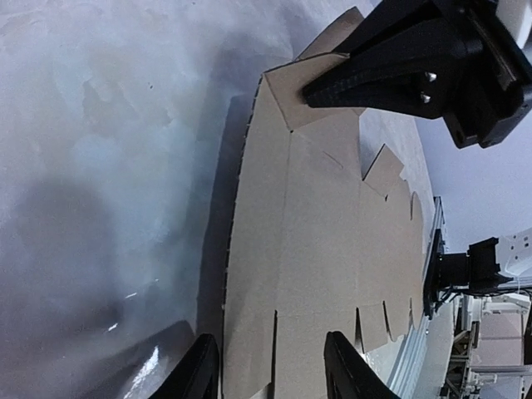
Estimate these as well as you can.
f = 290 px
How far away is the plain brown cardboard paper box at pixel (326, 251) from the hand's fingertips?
about 10.4 cm
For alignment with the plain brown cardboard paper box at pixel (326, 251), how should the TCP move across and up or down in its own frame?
right: 3.9 cm; down: 2.7 cm
